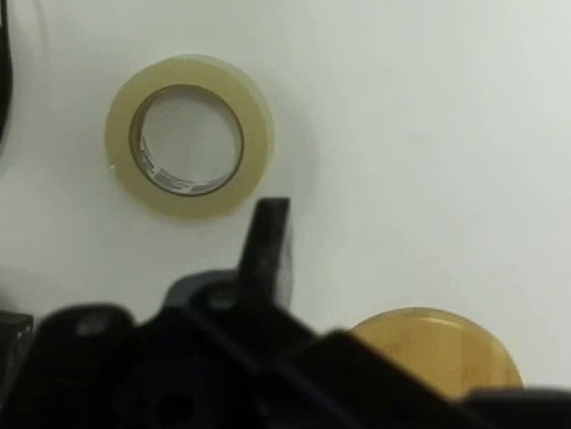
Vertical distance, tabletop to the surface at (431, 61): 0.0 cm
